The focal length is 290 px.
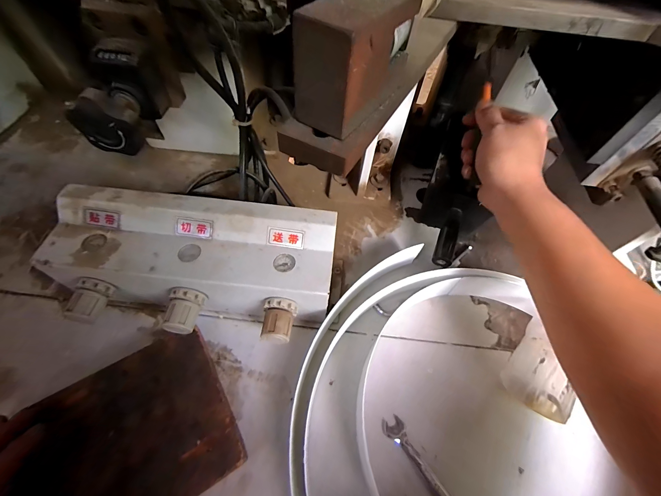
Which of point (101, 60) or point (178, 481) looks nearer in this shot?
point (178, 481)

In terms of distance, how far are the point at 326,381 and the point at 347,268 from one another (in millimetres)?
147

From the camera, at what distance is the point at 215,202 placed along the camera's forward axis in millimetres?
317

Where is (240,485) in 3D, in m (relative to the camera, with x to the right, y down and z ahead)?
(-0.084, 0.220, 0.266)

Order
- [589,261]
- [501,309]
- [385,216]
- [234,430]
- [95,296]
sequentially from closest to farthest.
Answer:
[589,261] < [234,430] < [95,296] < [501,309] < [385,216]

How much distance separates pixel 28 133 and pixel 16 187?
16.0cm

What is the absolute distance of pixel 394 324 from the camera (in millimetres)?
356

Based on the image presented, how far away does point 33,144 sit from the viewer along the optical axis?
545 mm

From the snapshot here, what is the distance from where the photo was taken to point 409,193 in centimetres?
48.7

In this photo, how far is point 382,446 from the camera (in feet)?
0.94

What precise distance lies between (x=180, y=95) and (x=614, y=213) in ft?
1.87

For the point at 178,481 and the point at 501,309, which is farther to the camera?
the point at 501,309

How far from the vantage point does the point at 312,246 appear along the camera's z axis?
0.31 m

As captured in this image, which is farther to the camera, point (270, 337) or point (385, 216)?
point (385, 216)

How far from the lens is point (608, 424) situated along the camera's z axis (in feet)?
0.72

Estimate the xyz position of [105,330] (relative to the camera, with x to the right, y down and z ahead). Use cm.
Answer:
(-26.3, 9.6, 33.4)

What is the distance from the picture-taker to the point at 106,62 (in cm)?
27.6

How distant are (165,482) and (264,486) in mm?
85

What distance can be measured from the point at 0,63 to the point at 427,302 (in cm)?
83.7

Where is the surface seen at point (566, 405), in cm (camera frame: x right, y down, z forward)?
(22.6, 15.0, 27.5)

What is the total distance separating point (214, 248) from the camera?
311 millimetres

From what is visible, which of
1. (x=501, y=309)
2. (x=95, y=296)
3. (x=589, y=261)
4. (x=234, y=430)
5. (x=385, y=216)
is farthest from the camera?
(x=385, y=216)

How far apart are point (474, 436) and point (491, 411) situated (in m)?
0.04
